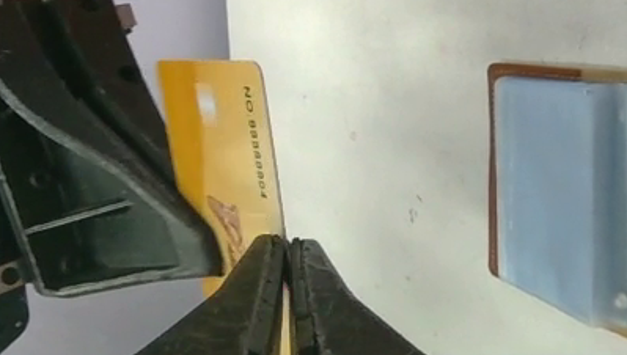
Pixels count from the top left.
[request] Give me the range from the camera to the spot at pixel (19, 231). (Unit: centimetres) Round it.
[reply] Approximately 22cm.
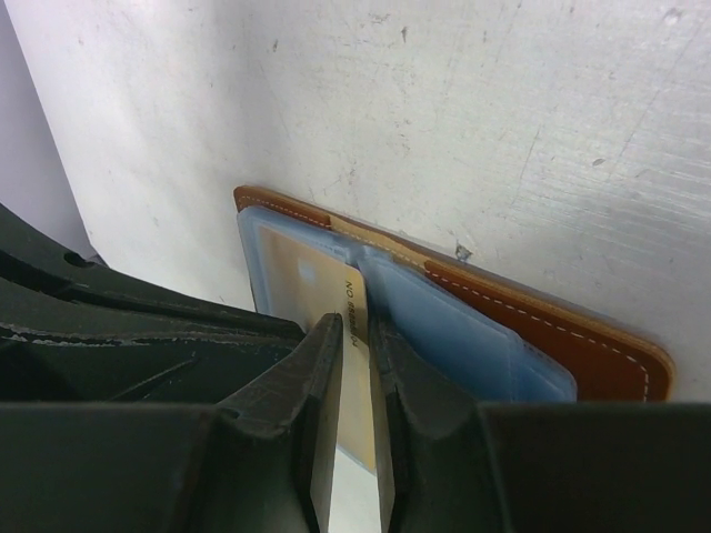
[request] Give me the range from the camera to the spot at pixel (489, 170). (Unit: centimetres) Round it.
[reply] Approximately 10cm.
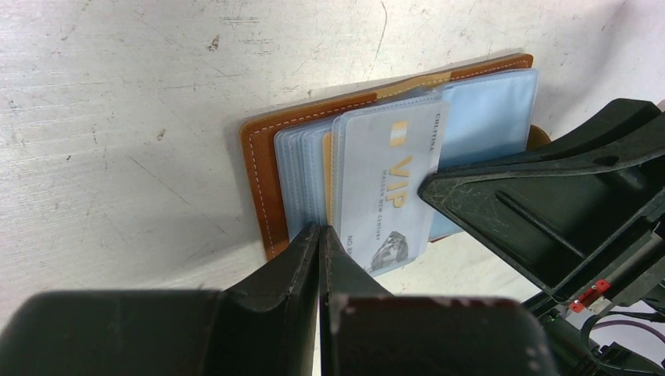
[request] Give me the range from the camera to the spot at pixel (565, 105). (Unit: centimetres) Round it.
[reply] Approximately 23cm.
